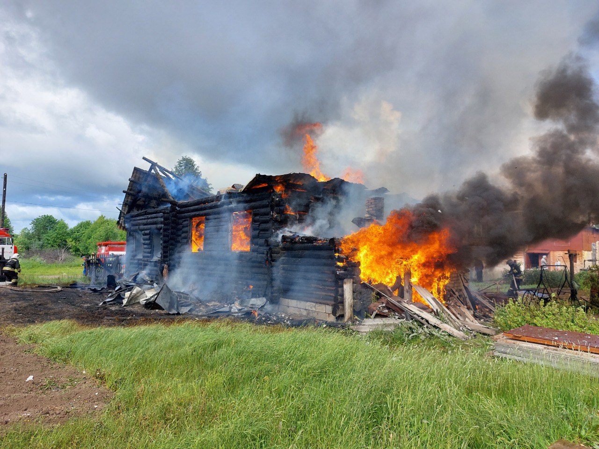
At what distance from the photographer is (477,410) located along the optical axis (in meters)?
3.37

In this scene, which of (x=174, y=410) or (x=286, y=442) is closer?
(x=286, y=442)

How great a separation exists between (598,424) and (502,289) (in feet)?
65.0

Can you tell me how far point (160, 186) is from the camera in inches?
723

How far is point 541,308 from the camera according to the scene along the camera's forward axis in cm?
802

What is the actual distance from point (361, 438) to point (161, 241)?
650 inches

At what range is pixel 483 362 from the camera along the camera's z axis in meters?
4.86

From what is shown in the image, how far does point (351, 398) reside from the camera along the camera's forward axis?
3486 millimetres

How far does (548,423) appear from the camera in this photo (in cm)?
308

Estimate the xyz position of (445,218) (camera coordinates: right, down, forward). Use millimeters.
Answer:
(5051, -202, 11586)

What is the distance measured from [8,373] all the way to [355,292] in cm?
749

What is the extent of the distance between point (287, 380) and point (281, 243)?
7869mm

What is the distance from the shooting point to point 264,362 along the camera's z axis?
471 cm

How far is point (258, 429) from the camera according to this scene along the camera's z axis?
3086mm

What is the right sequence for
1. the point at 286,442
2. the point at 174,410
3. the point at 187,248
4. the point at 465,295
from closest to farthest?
the point at 286,442 → the point at 174,410 → the point at 465,295 → the point at 187,248

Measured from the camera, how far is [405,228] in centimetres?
1127

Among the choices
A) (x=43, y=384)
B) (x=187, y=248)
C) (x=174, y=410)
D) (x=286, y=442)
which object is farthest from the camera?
(x=187, y=248)

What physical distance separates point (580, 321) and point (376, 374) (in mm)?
6079

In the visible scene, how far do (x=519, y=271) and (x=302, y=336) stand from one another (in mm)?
14588

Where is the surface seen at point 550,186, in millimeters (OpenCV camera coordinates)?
(8753, -1330, 11695)

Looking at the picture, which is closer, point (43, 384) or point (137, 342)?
point (43, 384)

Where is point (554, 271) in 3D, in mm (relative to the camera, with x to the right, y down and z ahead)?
(16152, 3011, 21266)

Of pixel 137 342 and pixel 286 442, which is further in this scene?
pixel 137 342
